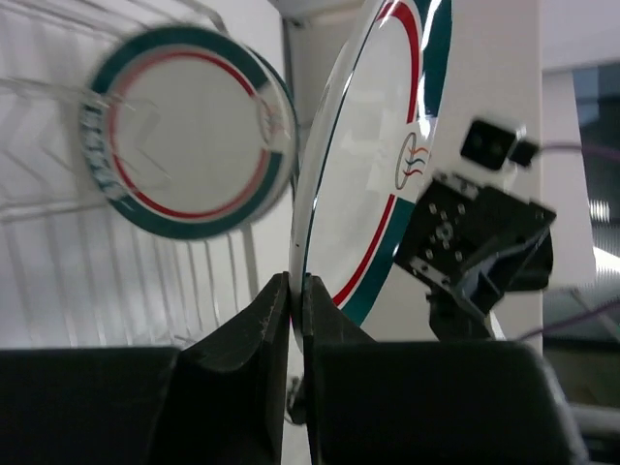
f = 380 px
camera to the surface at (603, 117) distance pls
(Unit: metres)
approx. 2.431 metres

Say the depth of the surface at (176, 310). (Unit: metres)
approx. 0.499 metres

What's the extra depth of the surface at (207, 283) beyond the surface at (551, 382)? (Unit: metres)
approx. 0.533 metres

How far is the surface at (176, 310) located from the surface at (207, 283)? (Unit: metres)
approx. 0.075 metres

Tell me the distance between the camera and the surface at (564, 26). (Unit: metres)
approx. 1.104 metres

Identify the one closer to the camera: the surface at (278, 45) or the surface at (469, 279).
the surface at (469, 279)

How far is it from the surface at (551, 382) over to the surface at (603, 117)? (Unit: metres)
approx. 3.125 metres

